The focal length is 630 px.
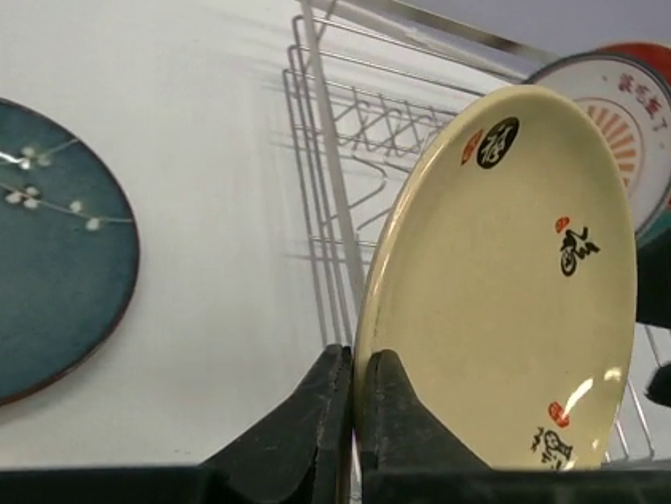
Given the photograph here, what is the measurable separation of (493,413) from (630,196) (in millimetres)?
353

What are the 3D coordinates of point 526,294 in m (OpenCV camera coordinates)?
(0.066, 0.015, 0.209)

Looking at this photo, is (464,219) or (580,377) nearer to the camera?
(464,219)

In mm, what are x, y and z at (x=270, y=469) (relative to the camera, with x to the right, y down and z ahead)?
(-8, 27, 75)

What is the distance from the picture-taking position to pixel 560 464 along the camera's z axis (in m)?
0.220

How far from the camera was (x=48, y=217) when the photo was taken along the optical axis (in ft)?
1.348

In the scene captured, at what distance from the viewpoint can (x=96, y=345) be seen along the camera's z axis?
1.212 ft

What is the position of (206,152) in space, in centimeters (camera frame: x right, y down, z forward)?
(-10.0, -7.7, 50.3)

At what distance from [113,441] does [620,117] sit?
45.7 cm

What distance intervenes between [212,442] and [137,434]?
0.150 feet

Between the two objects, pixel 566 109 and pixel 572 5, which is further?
pixel 572 5

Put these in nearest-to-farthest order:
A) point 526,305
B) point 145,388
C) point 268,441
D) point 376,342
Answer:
point 268,441 < point 376,342 < point 526,305 < point 145,388

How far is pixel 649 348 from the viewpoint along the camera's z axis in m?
0.631

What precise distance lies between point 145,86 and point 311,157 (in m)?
0.142

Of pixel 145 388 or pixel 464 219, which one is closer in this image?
pixel 464 219

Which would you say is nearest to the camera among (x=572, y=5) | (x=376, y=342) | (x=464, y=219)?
(x=376, y=342)

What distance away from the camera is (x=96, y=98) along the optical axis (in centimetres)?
48.2

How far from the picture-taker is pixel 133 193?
457 millimetres

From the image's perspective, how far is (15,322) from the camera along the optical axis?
0.372m

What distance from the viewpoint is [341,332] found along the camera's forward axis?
47.6 cm

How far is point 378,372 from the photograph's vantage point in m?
0.118

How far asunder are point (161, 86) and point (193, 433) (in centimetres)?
27.7

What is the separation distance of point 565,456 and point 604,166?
107 mm
